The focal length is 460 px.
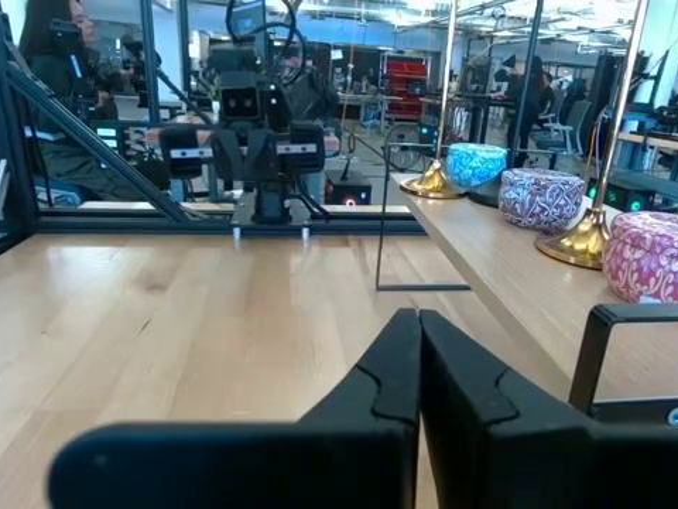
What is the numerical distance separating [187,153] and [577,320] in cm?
49.0

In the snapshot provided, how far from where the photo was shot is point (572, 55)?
4103 mm

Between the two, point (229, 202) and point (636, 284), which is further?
point (229, 202)

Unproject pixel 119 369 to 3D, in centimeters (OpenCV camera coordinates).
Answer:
(-18.5, 9.8, 40.6)

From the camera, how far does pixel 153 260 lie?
63.3 centimetres

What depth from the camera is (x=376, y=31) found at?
3636 millimetres

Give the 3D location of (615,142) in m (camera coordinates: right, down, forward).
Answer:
(0.175, -0.071, 0.275)

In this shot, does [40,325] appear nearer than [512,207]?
No

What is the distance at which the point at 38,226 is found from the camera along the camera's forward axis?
2.344ft

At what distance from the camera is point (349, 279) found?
59.7 centimetres

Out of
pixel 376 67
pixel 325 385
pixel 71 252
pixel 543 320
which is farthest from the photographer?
pixel 376 67

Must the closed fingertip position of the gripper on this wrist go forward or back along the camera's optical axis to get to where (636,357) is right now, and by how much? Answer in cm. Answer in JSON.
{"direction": "forward", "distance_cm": 5.8}

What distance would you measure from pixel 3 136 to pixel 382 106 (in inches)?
136.05

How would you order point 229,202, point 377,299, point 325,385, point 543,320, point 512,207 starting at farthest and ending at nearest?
point 229,202 → point 377,299 → point 325,385 → point 512,207 → point 543,320

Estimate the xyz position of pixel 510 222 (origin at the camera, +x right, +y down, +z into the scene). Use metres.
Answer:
(0.133, -0.025, 0.346)

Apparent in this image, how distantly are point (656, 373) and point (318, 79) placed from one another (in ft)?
2.48

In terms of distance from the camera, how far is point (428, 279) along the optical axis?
1.982ft

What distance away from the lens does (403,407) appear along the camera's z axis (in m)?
0.06

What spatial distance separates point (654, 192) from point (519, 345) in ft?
12.35

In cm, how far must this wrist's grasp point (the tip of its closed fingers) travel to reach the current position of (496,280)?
15.1

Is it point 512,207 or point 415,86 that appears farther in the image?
point 415,86

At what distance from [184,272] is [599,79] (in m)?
5.07

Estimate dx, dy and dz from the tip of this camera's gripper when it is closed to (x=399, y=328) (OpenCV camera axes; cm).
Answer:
(-0.8, -0.3, -1.6)

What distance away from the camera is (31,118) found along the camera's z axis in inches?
26.75

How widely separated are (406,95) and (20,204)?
3481 millimetres

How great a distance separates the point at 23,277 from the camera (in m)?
0.57

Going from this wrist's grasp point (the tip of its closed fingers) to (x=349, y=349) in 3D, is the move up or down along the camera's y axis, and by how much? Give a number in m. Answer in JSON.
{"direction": "down", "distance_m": 0.074}
